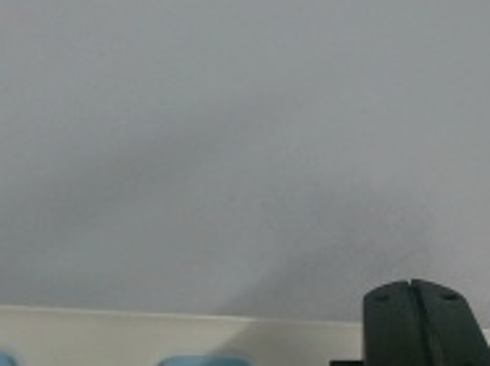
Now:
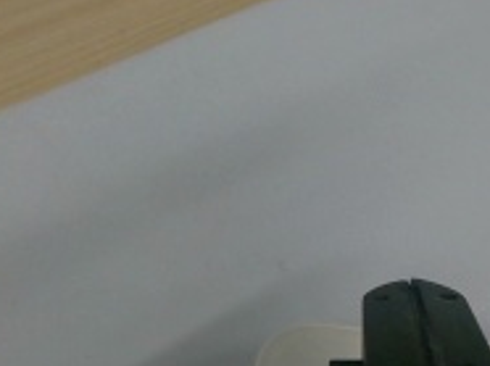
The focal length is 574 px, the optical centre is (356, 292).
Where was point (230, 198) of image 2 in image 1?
out of view
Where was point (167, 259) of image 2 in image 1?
out of view
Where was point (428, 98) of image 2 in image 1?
[113, 53]
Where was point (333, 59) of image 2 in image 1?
out of view
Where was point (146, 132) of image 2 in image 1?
out of view
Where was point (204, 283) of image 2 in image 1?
out of view
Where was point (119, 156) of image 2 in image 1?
out of view
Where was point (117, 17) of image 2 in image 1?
out of view
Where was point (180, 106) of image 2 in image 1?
out of view
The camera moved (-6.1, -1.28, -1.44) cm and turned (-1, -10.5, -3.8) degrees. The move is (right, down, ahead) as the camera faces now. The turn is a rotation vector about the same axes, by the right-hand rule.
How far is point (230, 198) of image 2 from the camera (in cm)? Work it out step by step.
Same point in image 1: out of view, so can't triangulate
Estimated depth ≈ 17.0 cm
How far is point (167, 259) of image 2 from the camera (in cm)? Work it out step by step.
Same point in image 1: out of view, so can't triangulate
Estimated depth ≈ 15.9 cm
